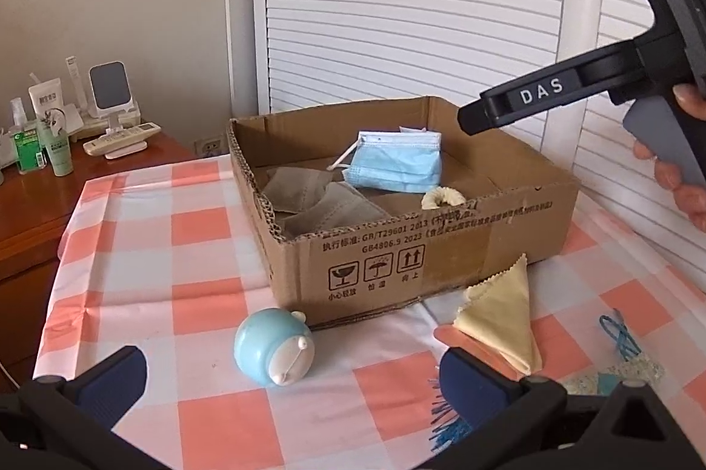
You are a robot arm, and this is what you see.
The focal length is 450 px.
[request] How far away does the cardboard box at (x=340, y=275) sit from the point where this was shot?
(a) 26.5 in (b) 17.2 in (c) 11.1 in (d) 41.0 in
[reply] c
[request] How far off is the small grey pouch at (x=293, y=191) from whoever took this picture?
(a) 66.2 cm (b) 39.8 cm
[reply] b
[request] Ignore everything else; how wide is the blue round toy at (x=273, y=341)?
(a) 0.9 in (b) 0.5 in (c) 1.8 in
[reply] c
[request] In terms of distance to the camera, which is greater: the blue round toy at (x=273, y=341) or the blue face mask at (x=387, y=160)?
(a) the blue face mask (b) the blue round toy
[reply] a
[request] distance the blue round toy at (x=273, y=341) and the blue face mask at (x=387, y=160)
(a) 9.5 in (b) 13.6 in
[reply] a
